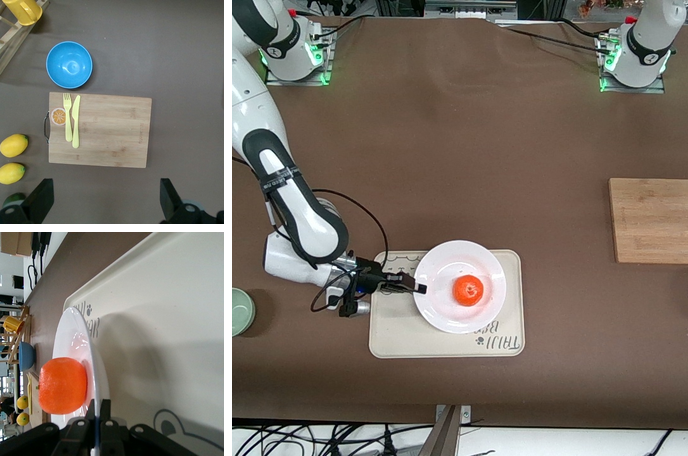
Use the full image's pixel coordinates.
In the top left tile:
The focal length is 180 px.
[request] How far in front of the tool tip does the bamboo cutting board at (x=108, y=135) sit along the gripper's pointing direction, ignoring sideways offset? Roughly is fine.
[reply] 17 in
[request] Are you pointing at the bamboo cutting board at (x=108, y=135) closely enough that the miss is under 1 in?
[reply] no
